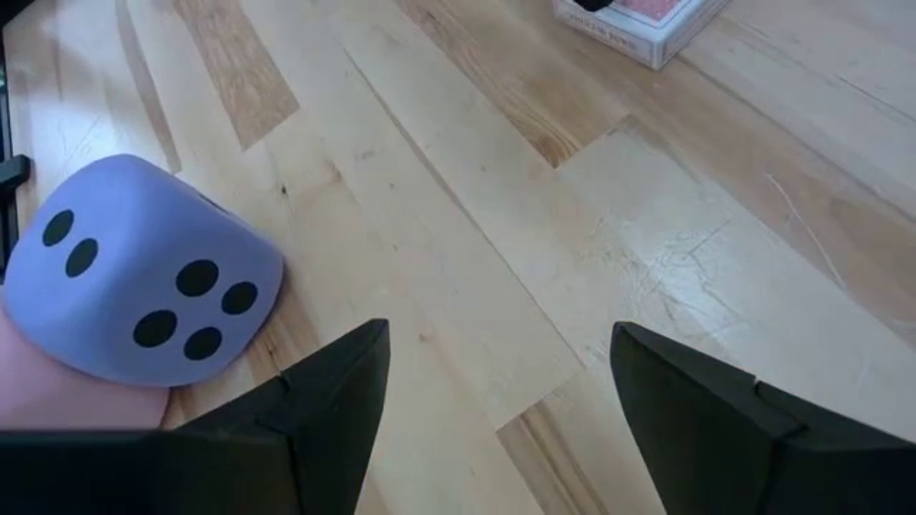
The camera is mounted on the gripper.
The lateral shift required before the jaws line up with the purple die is thirteen centimetres to the left.
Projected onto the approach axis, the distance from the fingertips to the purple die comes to seven centimetres.
